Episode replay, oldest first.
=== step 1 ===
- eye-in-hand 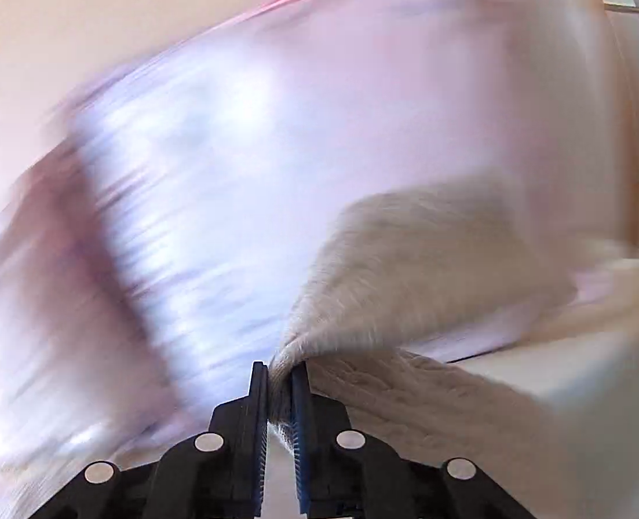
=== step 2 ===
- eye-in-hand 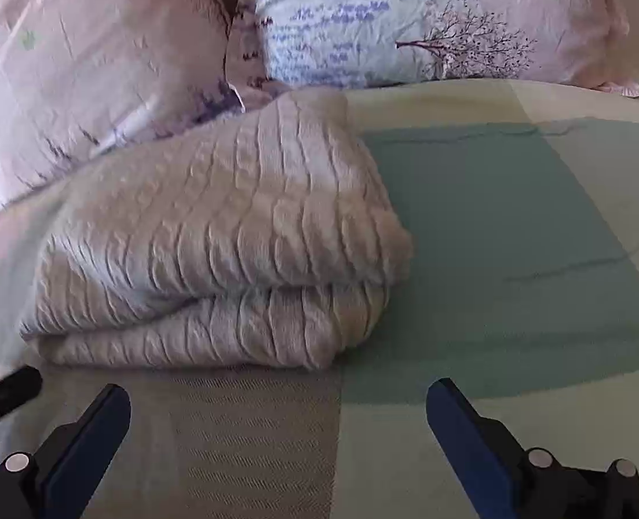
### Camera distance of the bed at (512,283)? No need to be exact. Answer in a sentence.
In this image, the depth of the bed at (512,283) is roughly 16 centimeters.

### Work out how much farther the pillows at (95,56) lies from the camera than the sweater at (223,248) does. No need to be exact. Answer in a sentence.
Relative to the sweater at (223,248), the pillows at (95,56) is further back by 13 centimeters.

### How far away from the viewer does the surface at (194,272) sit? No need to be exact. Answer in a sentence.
From the viewpoint of this photo, the surface at (194,272) is 15 centimeters away.

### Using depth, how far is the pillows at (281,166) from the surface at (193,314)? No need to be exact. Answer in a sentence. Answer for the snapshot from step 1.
The pillows at (281,166) and the surface at (193,314) sit about 17 centimeters from each other.

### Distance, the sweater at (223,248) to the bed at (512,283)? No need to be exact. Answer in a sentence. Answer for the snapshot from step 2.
The Euclidean distance from the sweater at (223,248) to the bed at (512,283) measures 14 centimeters.

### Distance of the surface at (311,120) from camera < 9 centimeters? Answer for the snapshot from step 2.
No.

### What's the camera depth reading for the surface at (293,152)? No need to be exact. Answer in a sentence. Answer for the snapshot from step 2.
The distance between the lens and the surface at (293,152) is 18 centimeters.

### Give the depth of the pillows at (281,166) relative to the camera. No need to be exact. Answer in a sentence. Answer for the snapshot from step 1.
The camera is separated from the pillows at (281,166) by 26 centimeters.

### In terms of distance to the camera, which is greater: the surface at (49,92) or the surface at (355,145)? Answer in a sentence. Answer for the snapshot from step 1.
Measured from the camera, the farther of the surface at (49,92) and the surface at (355,145) is the surface at (49,92).

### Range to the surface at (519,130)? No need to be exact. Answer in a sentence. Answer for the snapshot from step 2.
The camera sees the surface at (519,130) at a depth of 24 centimeters.

